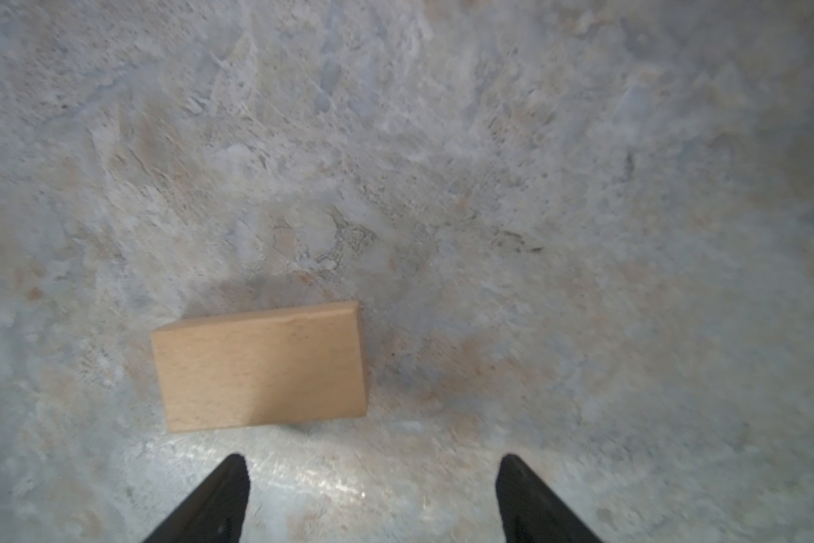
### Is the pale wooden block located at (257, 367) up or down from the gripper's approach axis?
up

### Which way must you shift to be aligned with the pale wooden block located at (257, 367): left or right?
left

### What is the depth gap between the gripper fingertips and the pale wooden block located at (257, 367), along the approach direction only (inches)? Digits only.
0.5

